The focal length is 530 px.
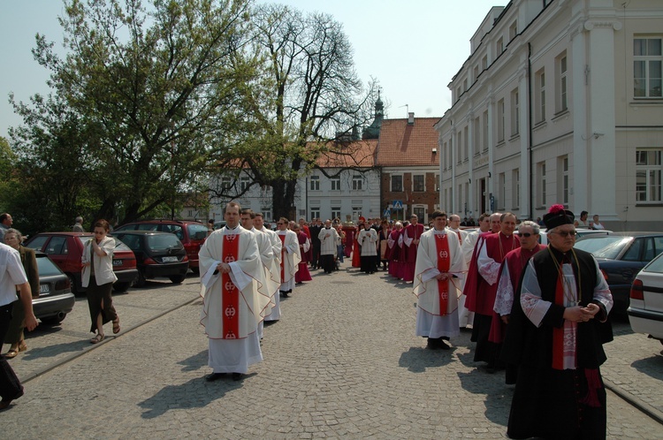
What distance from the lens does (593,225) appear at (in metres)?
15.1

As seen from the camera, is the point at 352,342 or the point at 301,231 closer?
the point at 352,342

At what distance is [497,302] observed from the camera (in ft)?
17.7

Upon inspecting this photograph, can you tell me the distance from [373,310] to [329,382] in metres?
5.30

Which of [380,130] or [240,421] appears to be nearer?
[240,421]

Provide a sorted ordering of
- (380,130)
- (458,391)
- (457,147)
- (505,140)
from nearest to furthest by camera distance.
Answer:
1. (458,391)
2. (505,140)
3. (457,147)
4. (380,130)

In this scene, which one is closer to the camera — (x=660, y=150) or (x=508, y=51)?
(x=660, y=150)

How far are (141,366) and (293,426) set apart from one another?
302cm

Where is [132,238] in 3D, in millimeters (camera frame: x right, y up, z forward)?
(-5811, -528, 15562)

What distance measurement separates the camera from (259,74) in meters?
25.0

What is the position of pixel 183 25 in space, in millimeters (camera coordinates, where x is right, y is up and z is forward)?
(-6219, 8187, 22422)

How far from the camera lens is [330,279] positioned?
59.4 feet

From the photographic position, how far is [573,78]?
1836 cm

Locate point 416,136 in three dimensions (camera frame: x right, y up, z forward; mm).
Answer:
(9567, 9369, 59875)

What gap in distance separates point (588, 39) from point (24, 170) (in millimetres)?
21528

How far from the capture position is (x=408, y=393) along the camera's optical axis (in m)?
5.51

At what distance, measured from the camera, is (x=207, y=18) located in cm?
2295

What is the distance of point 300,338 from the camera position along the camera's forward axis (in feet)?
27.2

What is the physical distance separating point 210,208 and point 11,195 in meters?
8.66

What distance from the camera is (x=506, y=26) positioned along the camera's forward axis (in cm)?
2753

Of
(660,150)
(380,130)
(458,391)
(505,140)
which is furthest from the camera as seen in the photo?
(380,130)

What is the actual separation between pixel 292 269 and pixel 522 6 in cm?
1848

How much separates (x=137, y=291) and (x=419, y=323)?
9454mm
